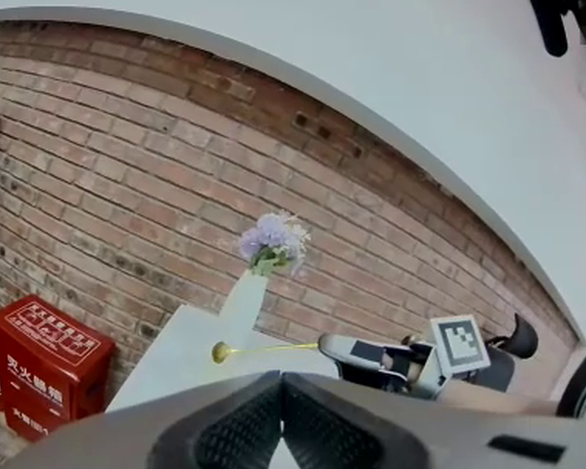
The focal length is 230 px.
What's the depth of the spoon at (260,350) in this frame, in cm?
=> 57.8 cm.
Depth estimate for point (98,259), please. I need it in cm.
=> 57.3 cm.
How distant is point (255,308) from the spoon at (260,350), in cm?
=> 20.4 cm.
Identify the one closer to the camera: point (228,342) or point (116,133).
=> Point (228,342).
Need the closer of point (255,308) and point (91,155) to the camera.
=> Point (255,308).
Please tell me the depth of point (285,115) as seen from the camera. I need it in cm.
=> 65.6 cm.
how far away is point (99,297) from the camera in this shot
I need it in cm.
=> 57.8 cm.
